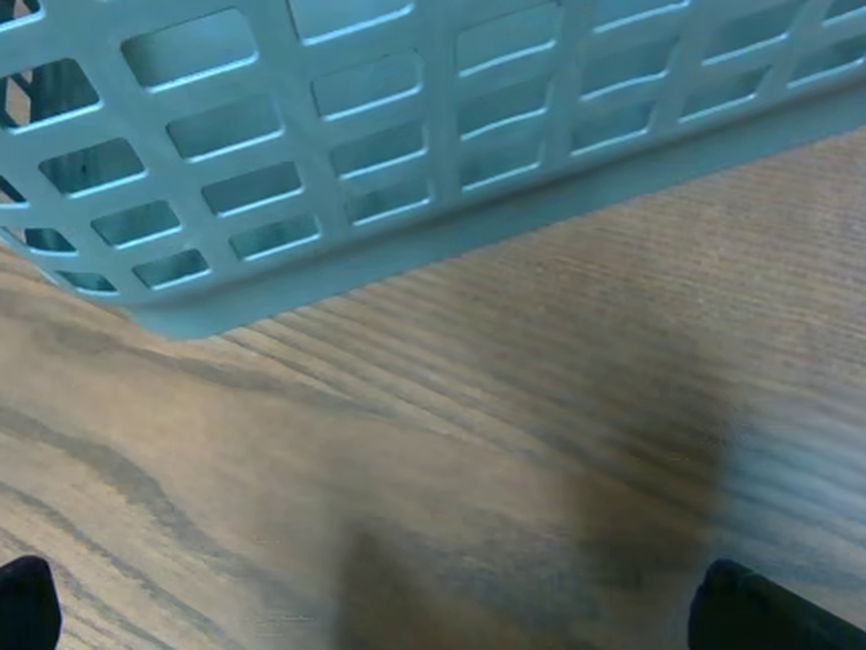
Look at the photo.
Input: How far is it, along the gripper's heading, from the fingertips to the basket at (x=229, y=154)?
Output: About 9.7 cm.
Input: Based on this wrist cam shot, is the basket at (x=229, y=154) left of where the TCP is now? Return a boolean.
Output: true
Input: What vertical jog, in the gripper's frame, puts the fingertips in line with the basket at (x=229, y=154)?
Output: Up by 4.8 cm.
